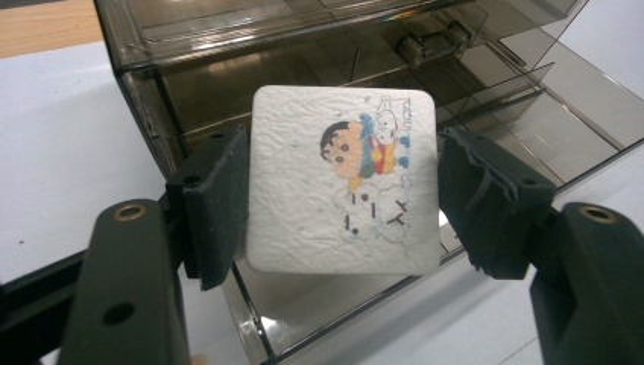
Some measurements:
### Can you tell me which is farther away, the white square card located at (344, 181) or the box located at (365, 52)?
box

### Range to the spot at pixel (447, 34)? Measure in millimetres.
148

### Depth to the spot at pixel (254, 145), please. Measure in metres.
0.095

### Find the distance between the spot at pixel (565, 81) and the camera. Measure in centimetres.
26.9

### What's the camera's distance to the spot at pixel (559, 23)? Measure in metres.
0.194

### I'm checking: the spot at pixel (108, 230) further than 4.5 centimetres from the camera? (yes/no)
yes

